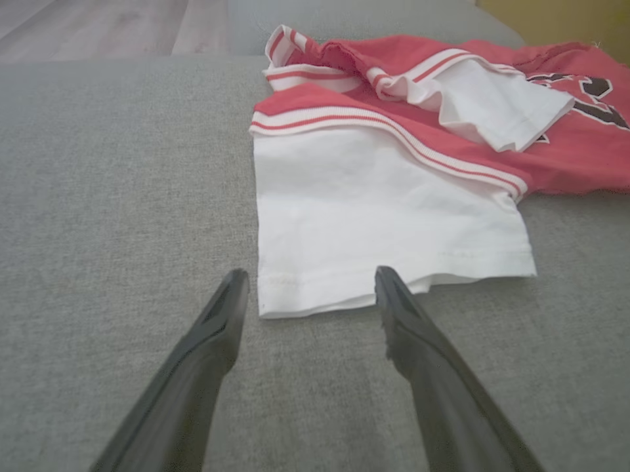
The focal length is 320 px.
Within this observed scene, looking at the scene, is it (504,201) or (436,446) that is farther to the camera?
(504,201)

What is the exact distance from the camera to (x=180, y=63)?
0.976 feet

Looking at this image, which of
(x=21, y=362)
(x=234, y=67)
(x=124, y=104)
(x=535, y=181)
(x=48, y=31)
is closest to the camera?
(x=21, y=362)

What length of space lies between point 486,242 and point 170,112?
0.21 m

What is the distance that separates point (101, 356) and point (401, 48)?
27.7cm

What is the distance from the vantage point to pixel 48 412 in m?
0.10

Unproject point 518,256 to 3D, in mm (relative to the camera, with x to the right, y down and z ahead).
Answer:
(91, 9, 142)

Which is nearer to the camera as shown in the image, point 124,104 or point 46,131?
point 46,131

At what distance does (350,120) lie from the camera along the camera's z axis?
0.570ft

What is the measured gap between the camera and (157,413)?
0.06 m

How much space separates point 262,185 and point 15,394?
5.05 inches

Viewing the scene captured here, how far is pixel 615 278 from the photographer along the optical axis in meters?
0.16

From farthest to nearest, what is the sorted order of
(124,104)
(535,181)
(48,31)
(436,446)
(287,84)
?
(48,31), (124,104), (287,84), (535,181), (436,446)

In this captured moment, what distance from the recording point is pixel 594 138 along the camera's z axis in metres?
0.22

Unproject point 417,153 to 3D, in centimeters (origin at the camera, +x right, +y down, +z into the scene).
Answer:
(5.5, -4.5, 17.4)

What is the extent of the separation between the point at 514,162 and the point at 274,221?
13.5cm

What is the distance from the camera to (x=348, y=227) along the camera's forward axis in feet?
0.51

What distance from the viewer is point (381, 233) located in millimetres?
152

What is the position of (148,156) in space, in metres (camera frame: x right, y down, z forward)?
(-0.096, -0.046, 0.184)

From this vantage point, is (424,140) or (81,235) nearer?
(81,235)

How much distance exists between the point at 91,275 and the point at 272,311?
77mm

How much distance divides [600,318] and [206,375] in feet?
0.56

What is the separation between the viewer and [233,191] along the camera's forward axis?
17.0 centimetres
